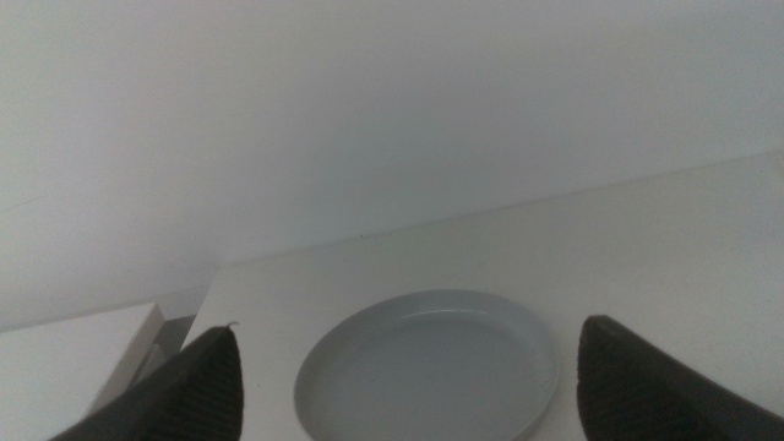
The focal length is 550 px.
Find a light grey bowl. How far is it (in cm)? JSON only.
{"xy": [434, 368], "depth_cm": 41.4}
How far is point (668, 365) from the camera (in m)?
0.094
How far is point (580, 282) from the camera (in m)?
0.483
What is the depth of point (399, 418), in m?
0.375
